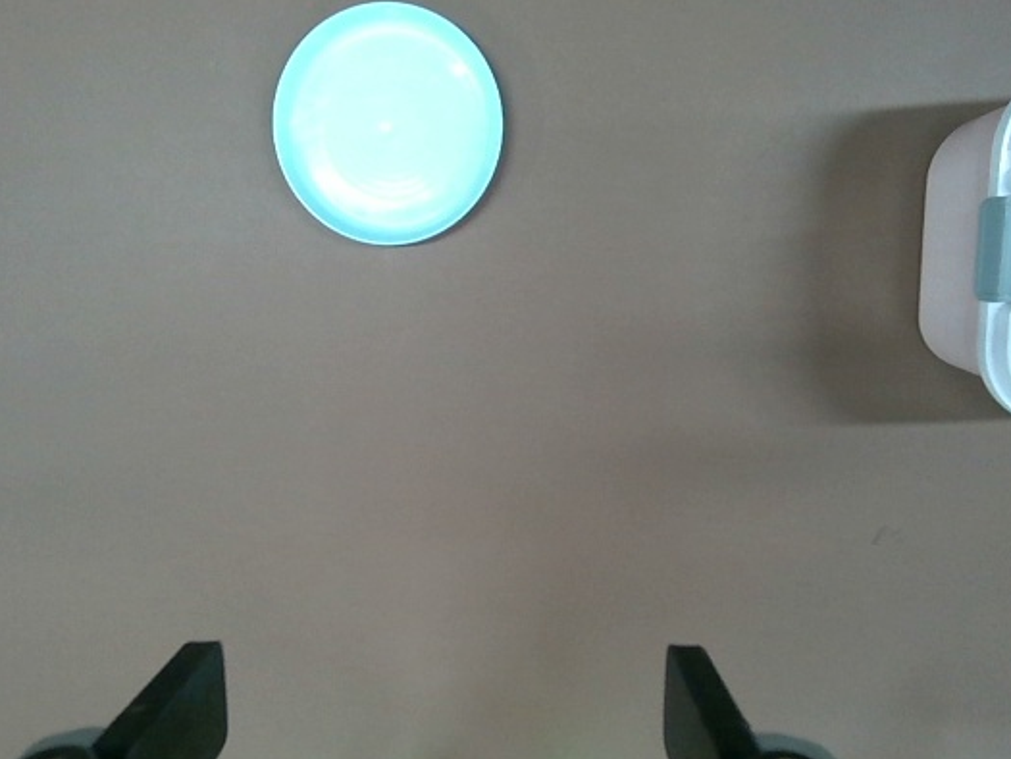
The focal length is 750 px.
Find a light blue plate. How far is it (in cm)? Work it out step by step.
Pixel: (389, 106)
Edges: (388, 2), (388, 243)
Apparent size = 243 - 2 = 241 px
Real size ≈ 18.5 cm
Distance from the camera = focal length · real size / apparent size = 750 · 18.5 / 241 = 57.6 cm
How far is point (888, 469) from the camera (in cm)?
65.1
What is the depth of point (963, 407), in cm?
63.7
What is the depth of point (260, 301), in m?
0.646
